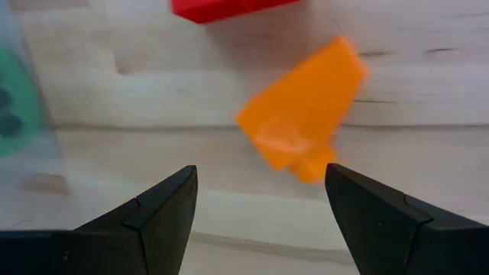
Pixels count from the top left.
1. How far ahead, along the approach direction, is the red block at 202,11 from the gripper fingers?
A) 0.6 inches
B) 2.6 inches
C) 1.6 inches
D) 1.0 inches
C
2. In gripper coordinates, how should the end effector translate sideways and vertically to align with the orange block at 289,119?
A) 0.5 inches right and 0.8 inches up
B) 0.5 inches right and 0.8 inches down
A
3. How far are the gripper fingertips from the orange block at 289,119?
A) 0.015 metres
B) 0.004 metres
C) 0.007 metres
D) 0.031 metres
D
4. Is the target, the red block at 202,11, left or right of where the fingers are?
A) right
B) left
B
